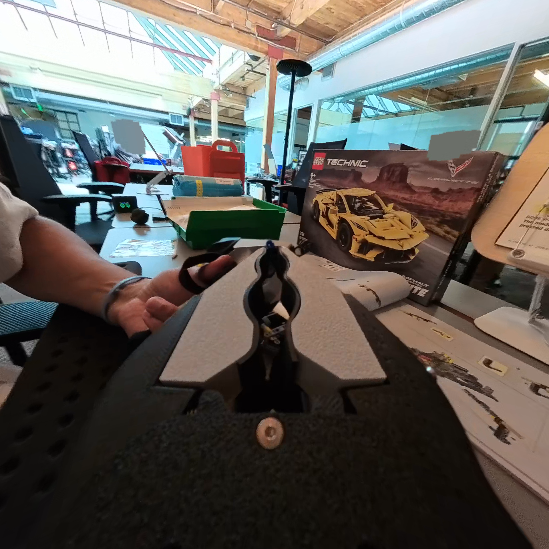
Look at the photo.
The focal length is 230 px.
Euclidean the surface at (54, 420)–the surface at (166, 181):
2710 mm
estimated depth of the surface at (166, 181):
2452 mm
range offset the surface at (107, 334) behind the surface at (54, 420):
88 mm
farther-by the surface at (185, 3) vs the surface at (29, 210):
3237 mm
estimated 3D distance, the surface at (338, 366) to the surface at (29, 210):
431 mm
